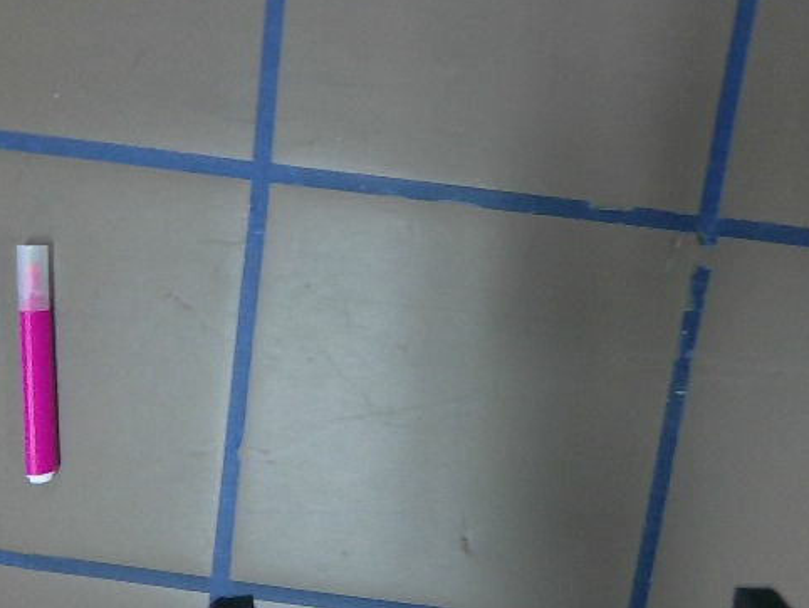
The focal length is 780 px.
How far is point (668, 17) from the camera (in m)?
0.40
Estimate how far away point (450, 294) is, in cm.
42.7
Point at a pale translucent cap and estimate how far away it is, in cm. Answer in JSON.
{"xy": [31, 257], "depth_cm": 42.9}
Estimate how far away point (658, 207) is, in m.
0.42
